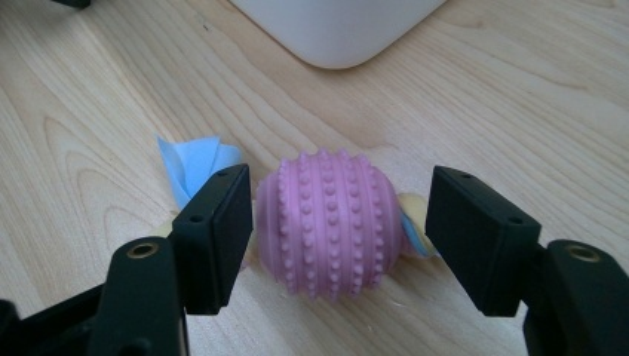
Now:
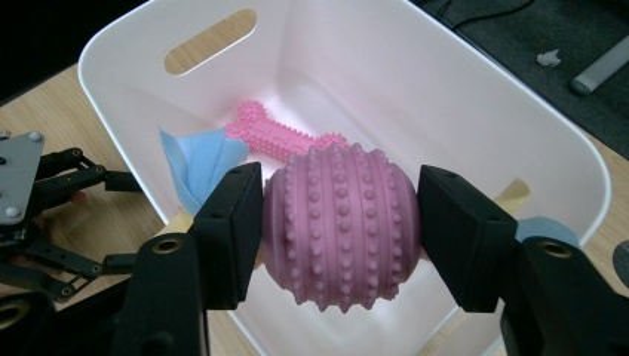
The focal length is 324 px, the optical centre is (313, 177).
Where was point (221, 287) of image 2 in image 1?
on the gripper
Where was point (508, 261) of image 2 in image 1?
on the gripper
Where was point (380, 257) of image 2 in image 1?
moved
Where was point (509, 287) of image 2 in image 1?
on the gripper
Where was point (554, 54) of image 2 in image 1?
out of view
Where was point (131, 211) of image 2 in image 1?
out of view
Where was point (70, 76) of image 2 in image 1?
out of view
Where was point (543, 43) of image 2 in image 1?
out of view
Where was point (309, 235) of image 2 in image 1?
moved
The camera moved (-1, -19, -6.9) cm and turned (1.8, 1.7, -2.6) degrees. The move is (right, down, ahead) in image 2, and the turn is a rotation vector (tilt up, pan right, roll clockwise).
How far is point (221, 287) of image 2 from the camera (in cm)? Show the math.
Match in image 1: it moves with the camera, so can't triangulate
Depth by eye ≈ 7.4 cm
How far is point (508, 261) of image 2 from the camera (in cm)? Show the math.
Match in image 1: it moves with the camera, so can't triangulate
Depth by eye ≈ 7.2 cm
